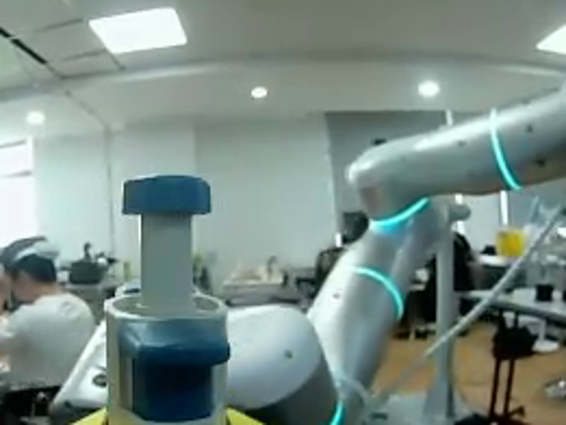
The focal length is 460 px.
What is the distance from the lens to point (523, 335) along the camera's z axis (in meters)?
3.706

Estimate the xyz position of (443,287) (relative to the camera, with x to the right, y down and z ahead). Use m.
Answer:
(0.879, 0.378, 2.362)

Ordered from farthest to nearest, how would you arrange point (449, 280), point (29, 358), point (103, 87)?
1. point (103, 87)
2. point (449, 280)
3. point (29, 358)

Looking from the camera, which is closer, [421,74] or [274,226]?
[421,74]

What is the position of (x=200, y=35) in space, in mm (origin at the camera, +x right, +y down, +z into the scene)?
(-564, -1343, 3275)

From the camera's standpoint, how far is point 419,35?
3.545 meters

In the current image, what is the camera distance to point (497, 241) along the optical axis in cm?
491.9

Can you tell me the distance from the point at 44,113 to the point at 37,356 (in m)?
3.383

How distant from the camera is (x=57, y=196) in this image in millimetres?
4946

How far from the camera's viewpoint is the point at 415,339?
14.663 ft

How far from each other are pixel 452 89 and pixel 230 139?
2.644m

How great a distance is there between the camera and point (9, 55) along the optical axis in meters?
2.897

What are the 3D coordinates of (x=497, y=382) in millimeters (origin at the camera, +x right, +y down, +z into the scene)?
(1270, 902, 2292)

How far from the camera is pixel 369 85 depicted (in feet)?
15.088

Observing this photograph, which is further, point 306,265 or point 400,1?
point 306,265

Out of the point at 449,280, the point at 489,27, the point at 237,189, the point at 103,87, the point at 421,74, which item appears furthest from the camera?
the point at 237,189

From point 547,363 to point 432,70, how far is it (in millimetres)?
2789

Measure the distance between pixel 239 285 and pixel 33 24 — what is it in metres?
2.524

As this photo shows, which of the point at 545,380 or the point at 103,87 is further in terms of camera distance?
the point at 103,87

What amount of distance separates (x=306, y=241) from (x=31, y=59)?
3.577m

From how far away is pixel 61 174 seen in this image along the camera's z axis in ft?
16.300

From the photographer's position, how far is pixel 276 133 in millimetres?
5454

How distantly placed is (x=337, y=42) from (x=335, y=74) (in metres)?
0.533
